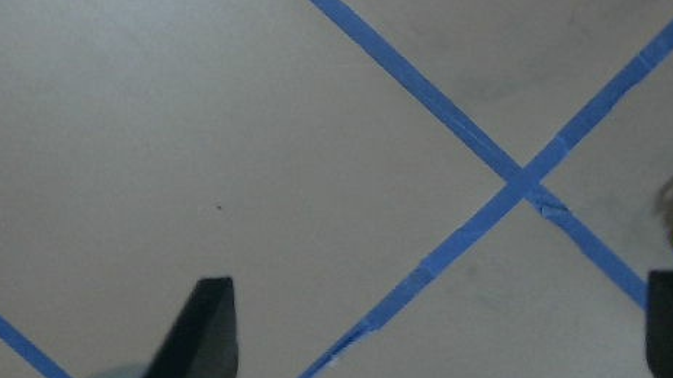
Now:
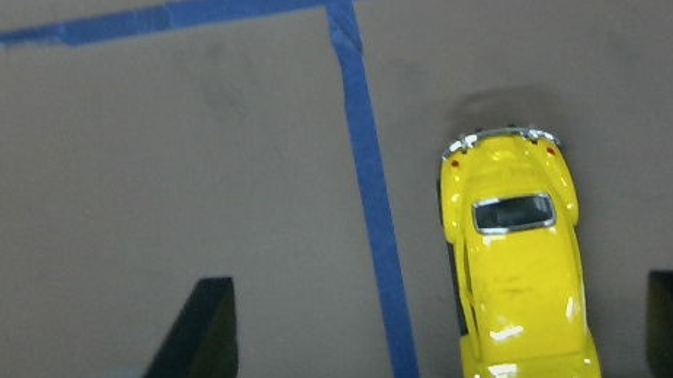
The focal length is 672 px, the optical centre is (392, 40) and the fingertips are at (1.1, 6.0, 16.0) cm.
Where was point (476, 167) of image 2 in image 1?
out of view
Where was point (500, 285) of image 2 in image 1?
out of view
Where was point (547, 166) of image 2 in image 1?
out of view
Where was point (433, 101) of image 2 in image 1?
[639, 208]
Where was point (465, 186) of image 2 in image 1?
out of view
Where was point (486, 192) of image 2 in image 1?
out of view
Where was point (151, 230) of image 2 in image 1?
out of view
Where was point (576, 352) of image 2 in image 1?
out of view
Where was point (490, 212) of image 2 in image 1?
out of view
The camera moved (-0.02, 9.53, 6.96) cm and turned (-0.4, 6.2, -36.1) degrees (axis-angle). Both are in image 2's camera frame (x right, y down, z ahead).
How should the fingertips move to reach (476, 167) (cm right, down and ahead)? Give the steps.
In image 1: out of view, so can't triangulate
Depth by eye ≈ 23.3 cm
Right of the camera = (x - centre x) · depth / focal length = (476 - 392) · 23.3 / 672 = 2.9 cm
Down from the camera = (y - centre y) · depth / focal length = (167 - 40) · 23.3 / 672 = 4.4 cm
From the fingertips = (right, down, depth) - fingertips = (2.9, 4.4, 23.3) - (1.1, 6.0, 16.0) = (1.8, -1.6, 7.3) cm
Between the fingers? no
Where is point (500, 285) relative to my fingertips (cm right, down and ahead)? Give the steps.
In image 1: out of view, so can't triangulate
Depth by eye ≈ 22.4 cm
Right of the camera = (x - centre x) · depth / focal length = (500 - 392) · 22.4 / 672 = 3.6 cm
Down from the camera = (y - centre y) · depth / focal length = (285 - 40) · 22.4 / 672 = 8.2 cm
From the fingertips = (right, down, depth) - fingertips = (3.6, 8.2, 22.4) - (1.1, 6.0, 16.0) = (2.5, 2.2, 6.4) cm
Between the fingers? no
